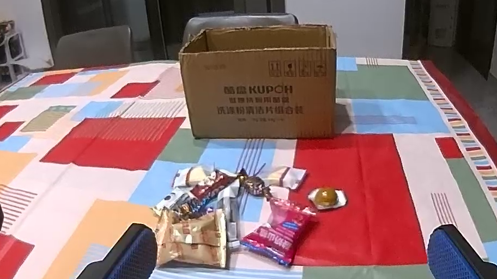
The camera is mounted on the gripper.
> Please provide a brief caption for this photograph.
Cardboard box and wrapped items on a table
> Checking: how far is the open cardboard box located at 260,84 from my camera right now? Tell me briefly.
It's roughly 19.0 inches from the lens.
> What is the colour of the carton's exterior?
Brown
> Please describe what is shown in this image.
An open cardboard box stands on a table covered with a colourful patchwork-patterned cloth, with several packaged items lying in front of it and dark gripper fingers visible at the lower edge.
